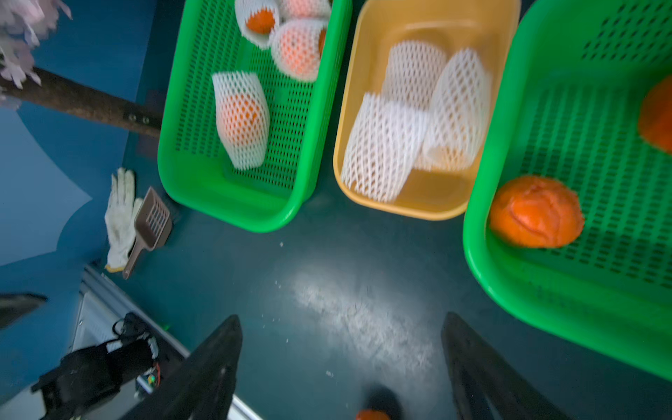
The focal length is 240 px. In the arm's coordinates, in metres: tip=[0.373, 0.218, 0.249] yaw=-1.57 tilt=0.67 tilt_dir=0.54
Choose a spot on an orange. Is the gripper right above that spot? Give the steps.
Orange: at (535, 217)
Spot straight below the gripper: (404, 257)
Error right in the picture: about 0.119 m
Error up in the picture: about 0.047 m
Picture right, in the arm's axes = (cos(yaw), sin(yaw)) = (cos(-1.57), sin(-1.57)) = (0.001, -1.000)
Picture up, in the arm's axes = (-sin(yaw), cos(yaw)) = (1.000, 0.001)
Move = error right * picture right + error up * picture up = 0.119 * (0.001, -1.000) + 0.047 * (1.000, 0.001) = (0.047, -0.119) m
Goal = tip + move = (0.373, 0.218) + (0.047, -0.119) = (0.420, 0.099) m
Distance to move = sqrt(0.047^2 + (-0.119)^2) = 0.128 m
Lined up (within 0.02 m)? 0.128 >= 0.02, so no
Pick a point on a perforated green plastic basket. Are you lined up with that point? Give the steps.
Perforated green plastic basket: at (255, 198)
Spot straight below the gripper: (404, 257)
Error right in the picture: about -0.215 m
Error up in the picture: about 0.074 m
Picture right, in the arm's axes = (cos(yaw), sin(yaw)) = (cos(-1.57), sin(-1.57)) = (0.001, -1.000)
Picture up, in the arm's axes = (-sin(yaw), cos(yaw)) = (1.000, 0.001)
Move = error right * picture right + error up * picture up = -0.215 * (0.001, -1.000) + 0.074 * (1.000, 0.001) = (0.074, 0.215) m
Goal = tip + move = (0.373, 0.218) + (0.074, 0.215) = (0.447, 0.433) m
Distance to move = sqrt(0.074^2 + 0.215^2) = 0.227 m
Lined up (within 0.02 m)? 0.227 >= 0.02, so no
